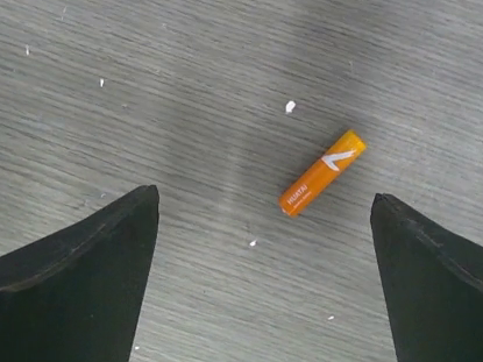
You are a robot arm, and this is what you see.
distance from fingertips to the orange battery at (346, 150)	2 inches
